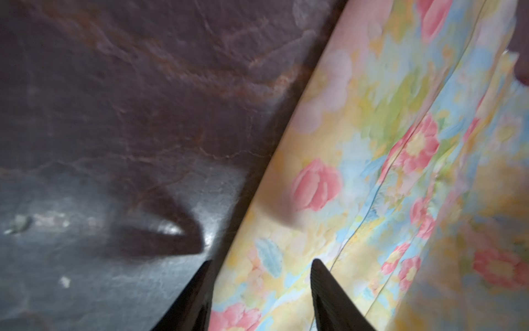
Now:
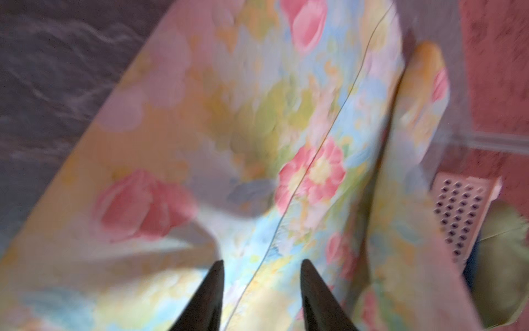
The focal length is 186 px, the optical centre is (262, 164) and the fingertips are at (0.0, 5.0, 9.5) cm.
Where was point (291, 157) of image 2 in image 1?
[401, 136]
